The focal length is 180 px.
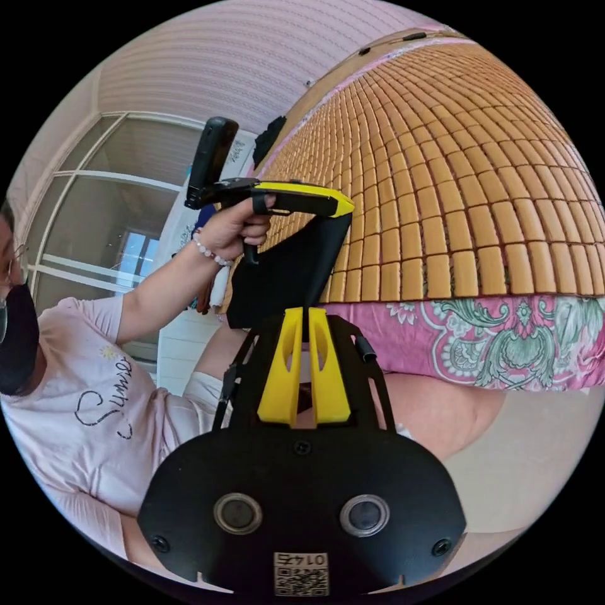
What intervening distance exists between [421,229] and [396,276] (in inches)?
2.21

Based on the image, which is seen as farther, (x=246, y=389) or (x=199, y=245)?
(x=199, y=245)

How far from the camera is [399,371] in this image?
0.150 m

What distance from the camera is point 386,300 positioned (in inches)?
6.84

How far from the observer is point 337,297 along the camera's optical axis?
0.761ft

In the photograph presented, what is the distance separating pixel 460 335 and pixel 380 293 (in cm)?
9.3

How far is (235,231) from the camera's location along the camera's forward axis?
213mm

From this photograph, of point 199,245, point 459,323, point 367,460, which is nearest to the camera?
point 367,460

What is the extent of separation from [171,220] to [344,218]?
1369 mm

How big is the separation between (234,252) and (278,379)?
23.2 cm

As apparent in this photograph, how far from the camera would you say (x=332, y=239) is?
230mm

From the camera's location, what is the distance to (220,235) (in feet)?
0.693

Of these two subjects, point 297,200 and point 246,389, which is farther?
point 297,200

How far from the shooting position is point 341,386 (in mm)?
68

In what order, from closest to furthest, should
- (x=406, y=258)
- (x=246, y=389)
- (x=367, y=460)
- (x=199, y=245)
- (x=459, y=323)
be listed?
(x=367, y=460), (x=246, y=389), (x=459, y=323), (x=406, y=258), (x=199, y=245)

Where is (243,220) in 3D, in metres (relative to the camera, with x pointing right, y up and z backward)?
(-0.078, 0.114, -0.204)

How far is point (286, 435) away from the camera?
1.87 inches

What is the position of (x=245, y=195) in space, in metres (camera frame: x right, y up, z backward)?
(-0.074, 0.144, -0.190)

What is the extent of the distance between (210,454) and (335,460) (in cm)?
3.9

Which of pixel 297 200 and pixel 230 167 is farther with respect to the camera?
pixel 230 167

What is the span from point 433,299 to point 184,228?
1.421m

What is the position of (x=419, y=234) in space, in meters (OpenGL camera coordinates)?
(0.116, 0.076, -0.148)

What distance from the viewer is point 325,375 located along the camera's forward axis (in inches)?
2.87
